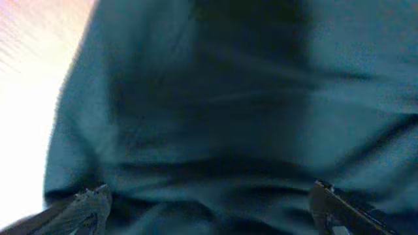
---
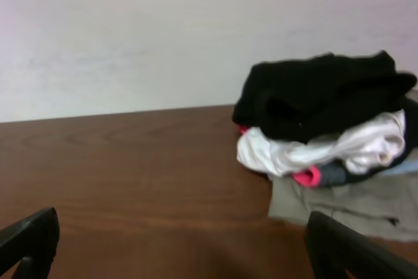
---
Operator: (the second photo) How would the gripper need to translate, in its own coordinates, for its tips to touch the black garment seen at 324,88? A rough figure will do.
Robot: right: 169mm, up: 1mm, forward: 226mm
